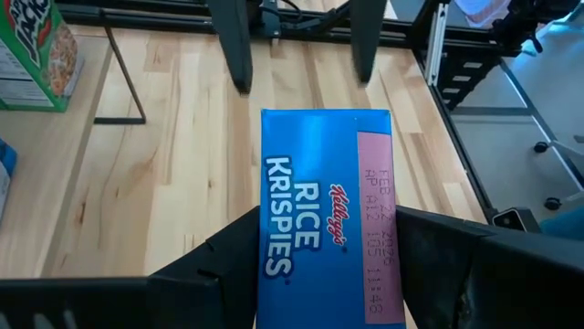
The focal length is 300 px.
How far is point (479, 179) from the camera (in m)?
0.508
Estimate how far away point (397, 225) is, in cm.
9.4
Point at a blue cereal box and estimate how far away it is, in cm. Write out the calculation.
Location: (329, 283)
Endpoints: (260, 219), (394, 219)
Size in the image = 394 - 260 = 134 px
Physical size ≈ 4.1 cm
Depth = focal length * physical size / size in the image = 300 * 4.1 / 134 = 9.2 cm
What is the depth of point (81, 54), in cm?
29.3
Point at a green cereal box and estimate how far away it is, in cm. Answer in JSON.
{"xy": [41, 60], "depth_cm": 23.4}
